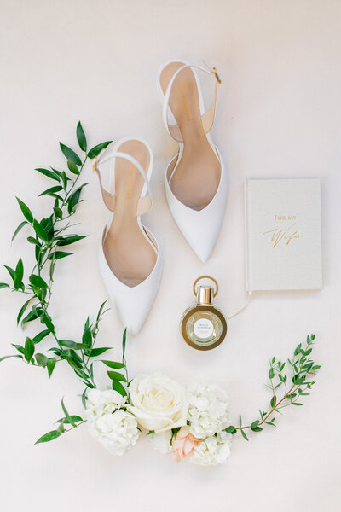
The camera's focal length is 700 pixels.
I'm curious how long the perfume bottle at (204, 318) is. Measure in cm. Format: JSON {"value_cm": 9.4}
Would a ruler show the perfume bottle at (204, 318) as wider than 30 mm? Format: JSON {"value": true}
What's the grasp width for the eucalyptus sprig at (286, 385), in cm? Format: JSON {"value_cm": 5.9}
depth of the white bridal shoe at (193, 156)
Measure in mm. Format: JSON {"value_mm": 921}
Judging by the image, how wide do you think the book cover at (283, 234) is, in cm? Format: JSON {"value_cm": 9.8}
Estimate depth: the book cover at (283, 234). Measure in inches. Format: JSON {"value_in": 36.0}
